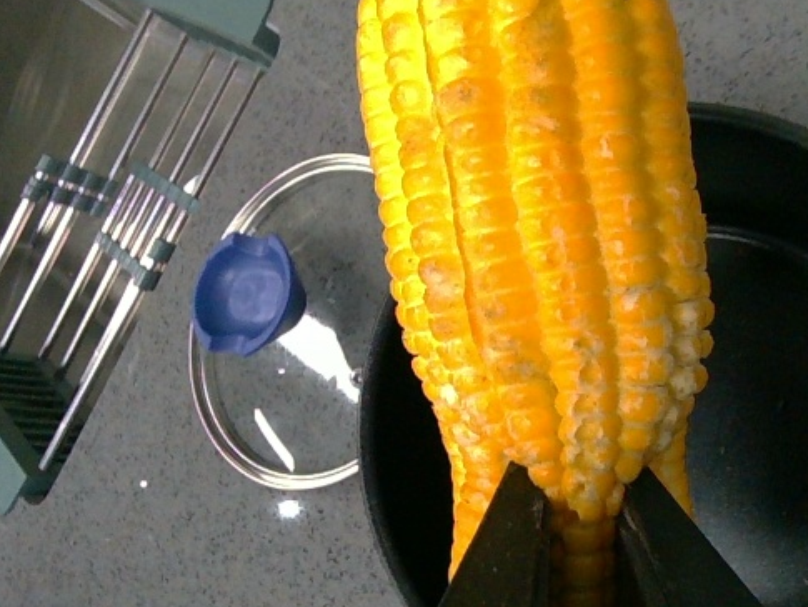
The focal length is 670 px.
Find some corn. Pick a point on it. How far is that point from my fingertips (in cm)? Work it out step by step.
Where the fingertips would meet: at (552, 457), depth ≈ 10.0 cm
Corn: at (523, 90), depth ≈ 8.4 cm
Forward = object depth - fingertip depth = 8.4 - 10.0 = -1.6 cm
Right of the fingertips ≈ -0.5 cm
Down from the fingertips ≈ -5.0 cm
Straight-line distance = √(forward² + right² + down²) = √((-1.6)² + (-0.5)² + (-5.0)²) = 5.3 cm
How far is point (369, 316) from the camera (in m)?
0.320
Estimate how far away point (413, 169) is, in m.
0.092
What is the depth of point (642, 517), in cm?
8.0
